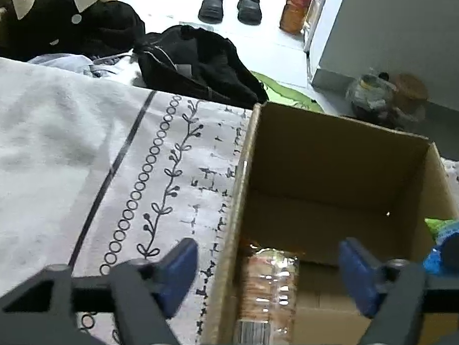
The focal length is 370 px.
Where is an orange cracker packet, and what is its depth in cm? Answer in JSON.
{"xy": [266, 291], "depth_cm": 23.8}
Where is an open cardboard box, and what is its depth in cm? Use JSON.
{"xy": [433, 169], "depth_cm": 28.2}
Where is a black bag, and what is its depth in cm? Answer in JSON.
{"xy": [199, 64], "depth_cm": 96.7}
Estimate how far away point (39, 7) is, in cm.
93.5
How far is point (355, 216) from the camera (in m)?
0.339
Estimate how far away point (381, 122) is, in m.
1.275
